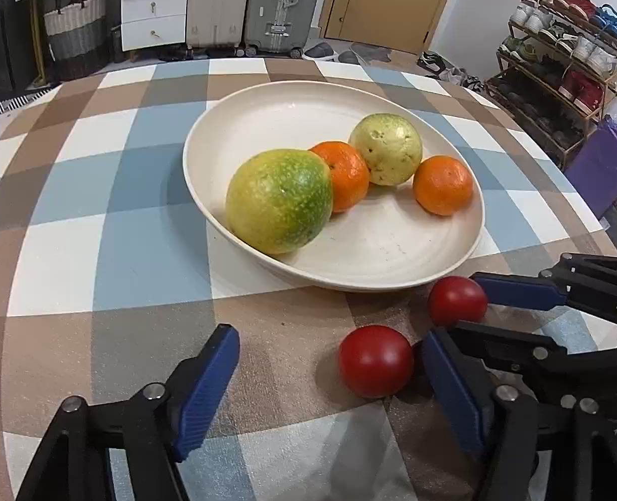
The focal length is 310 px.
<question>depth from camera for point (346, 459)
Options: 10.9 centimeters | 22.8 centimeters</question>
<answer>10.9 centimeters</answer>
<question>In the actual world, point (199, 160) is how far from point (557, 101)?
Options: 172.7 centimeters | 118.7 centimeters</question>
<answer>172.7 centimeters</answer>
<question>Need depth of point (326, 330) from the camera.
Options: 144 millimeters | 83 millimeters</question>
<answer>144 millimeters</answer>
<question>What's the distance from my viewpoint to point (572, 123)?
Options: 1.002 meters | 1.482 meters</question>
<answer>1.002 meters</answer>
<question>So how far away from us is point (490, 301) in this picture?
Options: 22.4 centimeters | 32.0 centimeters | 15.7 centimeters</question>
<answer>15.7 centimeters</answer>
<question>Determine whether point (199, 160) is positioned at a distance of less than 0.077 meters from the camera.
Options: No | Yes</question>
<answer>No</answer>
